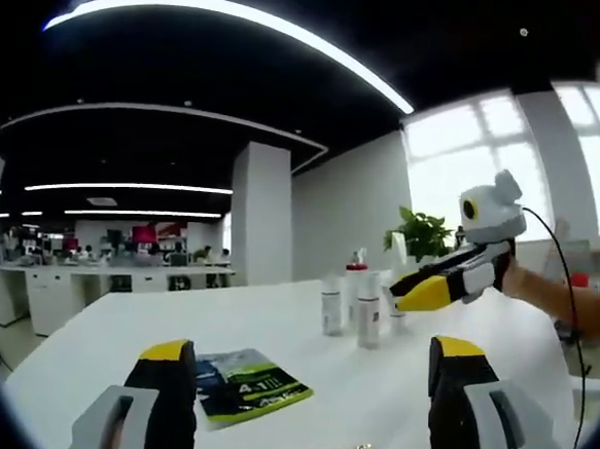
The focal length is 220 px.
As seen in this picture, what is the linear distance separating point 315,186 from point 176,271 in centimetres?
260.7

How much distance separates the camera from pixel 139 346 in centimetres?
25.4

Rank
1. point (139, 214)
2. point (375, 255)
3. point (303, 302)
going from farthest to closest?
point (139, 214)
point (375, 255)
point (303, 302)

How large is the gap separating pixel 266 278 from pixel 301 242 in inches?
51.08

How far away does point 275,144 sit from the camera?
125.56 inches

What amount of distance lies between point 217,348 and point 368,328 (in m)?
0.25

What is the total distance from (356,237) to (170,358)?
2.98 m

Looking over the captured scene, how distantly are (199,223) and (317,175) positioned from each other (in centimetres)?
318.2

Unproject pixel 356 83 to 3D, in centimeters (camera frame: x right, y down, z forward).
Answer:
(61.3, -160.5, 202.6)

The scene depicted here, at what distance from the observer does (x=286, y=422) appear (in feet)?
0.45

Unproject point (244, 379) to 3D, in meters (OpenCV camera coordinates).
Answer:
(-0.070, 0.187, 0.210)

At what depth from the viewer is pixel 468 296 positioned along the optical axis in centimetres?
15.5

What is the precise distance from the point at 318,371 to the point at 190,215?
5678mm

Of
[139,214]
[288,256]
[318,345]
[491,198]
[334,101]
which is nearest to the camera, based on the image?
[491,198]

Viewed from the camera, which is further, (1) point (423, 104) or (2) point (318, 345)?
(1) point (423, 104)

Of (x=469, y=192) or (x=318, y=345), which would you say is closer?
(x=469, y=192)

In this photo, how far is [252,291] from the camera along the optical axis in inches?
35.88

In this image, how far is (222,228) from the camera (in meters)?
5.20

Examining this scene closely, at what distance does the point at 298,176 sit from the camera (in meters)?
4.20

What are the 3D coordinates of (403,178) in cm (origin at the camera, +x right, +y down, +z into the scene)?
(125.3, -58.4, 240.1)

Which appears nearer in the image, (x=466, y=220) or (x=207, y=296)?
(x=466, y=220)

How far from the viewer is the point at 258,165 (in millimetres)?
2955

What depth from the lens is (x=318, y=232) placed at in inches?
140.24
